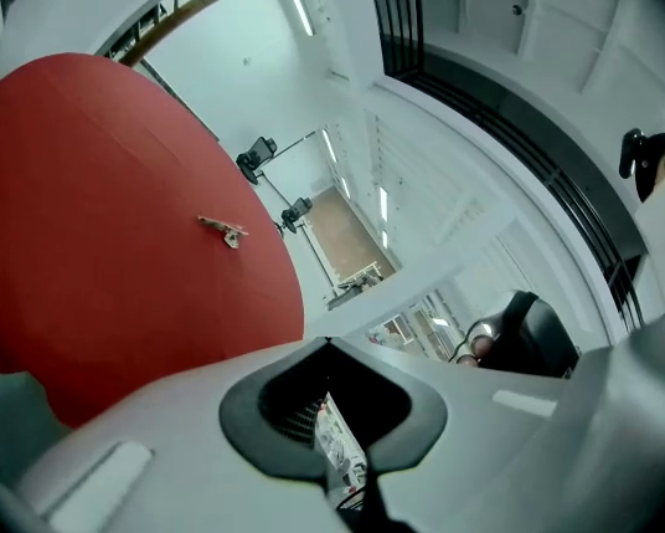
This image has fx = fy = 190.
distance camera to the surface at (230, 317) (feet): 1.1
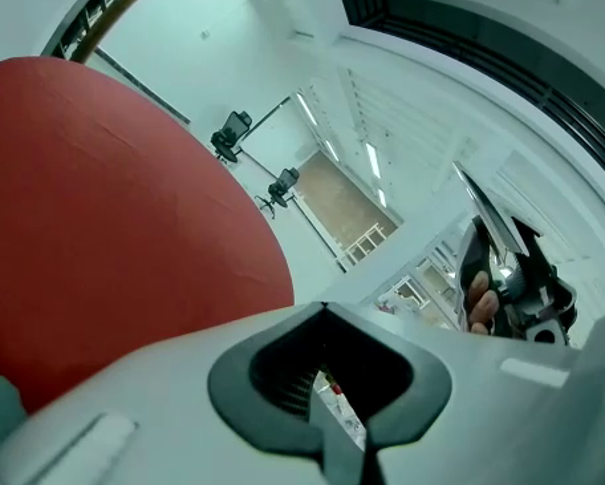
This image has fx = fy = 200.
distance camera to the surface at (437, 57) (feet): 4.1
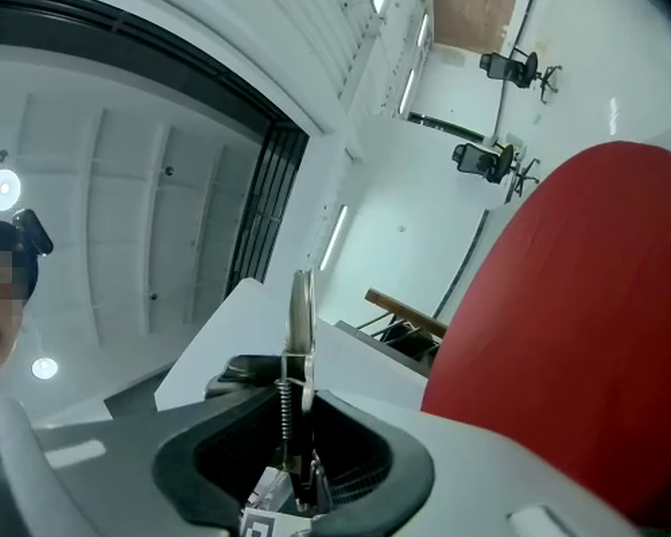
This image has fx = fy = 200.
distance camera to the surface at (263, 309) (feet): 4.4
